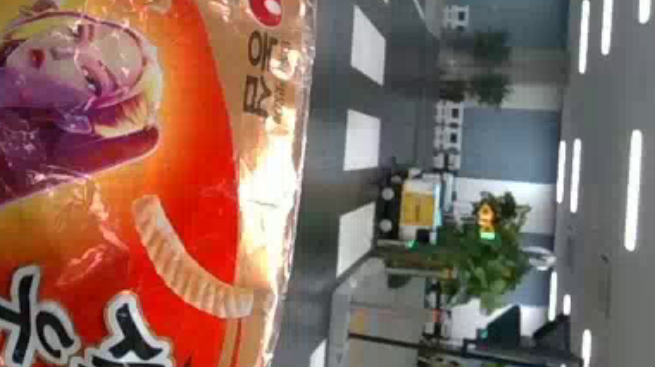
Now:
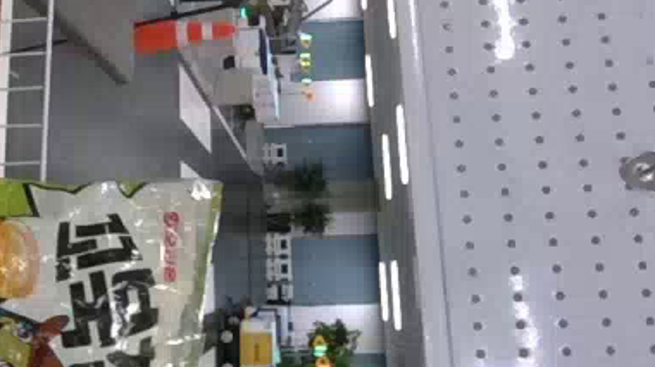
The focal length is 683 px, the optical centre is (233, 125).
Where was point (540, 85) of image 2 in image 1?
out of view
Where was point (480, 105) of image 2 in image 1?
out of view
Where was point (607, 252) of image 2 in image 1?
out of view
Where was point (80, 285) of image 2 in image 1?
out of view
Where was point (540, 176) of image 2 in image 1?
out of view
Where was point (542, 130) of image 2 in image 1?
out of view
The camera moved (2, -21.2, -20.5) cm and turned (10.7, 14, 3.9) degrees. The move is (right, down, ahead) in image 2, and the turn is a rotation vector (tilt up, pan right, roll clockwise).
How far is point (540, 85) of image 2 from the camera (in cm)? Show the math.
In image 1: out of view, so can't triangulate
Depth by eye: about 45.0 cm
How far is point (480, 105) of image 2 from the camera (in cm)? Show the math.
In image 1: out of view, so can't triangulate
Depth by eye: about 44.5 cm
